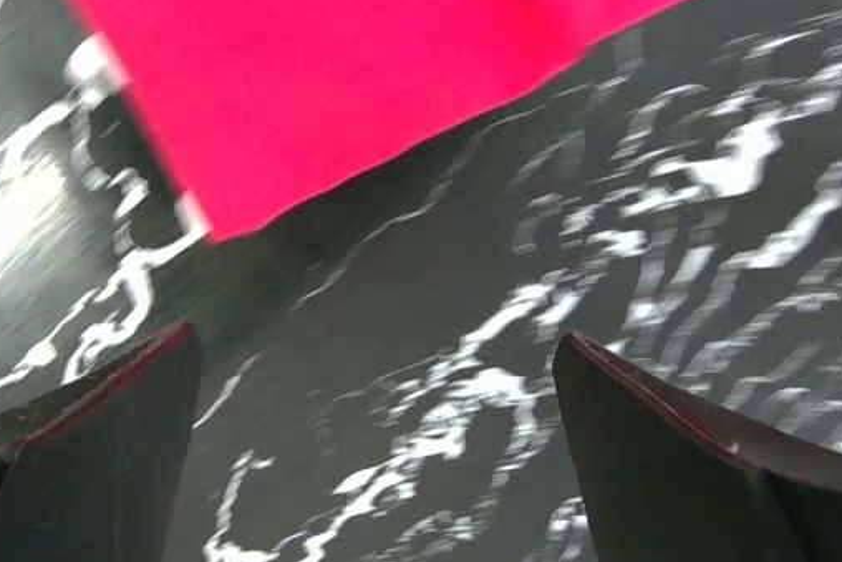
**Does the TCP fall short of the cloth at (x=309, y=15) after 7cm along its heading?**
yes

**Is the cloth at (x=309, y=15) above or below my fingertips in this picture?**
above

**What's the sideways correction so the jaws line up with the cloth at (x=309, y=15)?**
left 18mm

